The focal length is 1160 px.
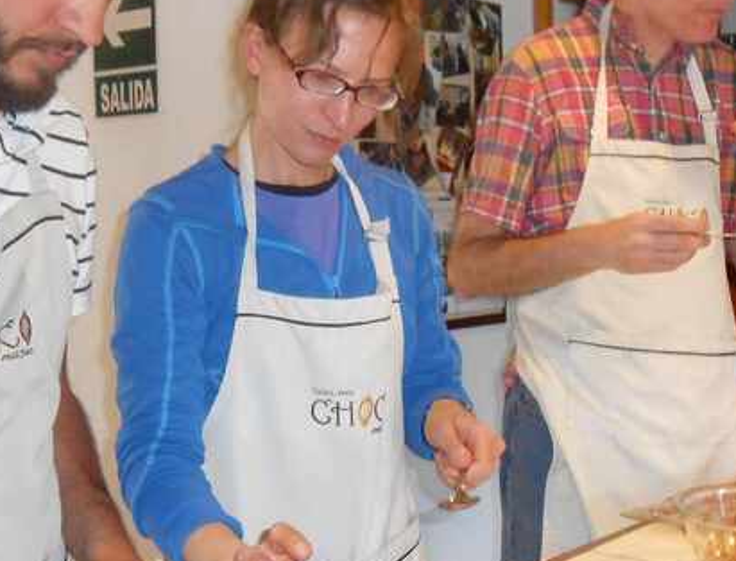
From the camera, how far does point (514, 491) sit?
202cm

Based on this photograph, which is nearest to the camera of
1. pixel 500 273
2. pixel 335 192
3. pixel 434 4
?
pixel 335 192

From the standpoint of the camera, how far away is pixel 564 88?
1986mm

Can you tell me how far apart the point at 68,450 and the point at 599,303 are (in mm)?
1007

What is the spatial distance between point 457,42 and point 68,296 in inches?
86.5

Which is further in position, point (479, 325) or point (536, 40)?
point (479, 325)

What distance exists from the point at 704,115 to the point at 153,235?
1.13 meters

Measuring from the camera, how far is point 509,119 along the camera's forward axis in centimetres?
197

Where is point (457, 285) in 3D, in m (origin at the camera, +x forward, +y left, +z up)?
(2.04, -0.15, -0.01)

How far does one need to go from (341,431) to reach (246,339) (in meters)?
0.17

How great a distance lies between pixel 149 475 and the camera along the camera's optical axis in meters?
1.24

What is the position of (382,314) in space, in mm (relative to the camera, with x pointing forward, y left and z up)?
(1522, -18, -45)

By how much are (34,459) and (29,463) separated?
0.01 meters

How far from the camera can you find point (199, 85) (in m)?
2.61

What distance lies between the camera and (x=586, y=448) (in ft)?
6.41

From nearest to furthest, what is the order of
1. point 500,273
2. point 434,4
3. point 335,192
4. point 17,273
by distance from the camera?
point 17,273
point 335,192
point 500,273
point 434,4

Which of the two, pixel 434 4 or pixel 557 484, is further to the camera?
pixel 434 4

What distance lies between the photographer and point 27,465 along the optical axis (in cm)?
110

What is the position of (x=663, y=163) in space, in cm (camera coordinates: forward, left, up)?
(203, -50, 20)

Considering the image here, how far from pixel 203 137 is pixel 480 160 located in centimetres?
86

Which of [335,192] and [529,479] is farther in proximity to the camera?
[529,479]

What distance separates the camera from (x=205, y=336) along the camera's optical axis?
140 cm

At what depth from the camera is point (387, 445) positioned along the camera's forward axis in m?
1.51
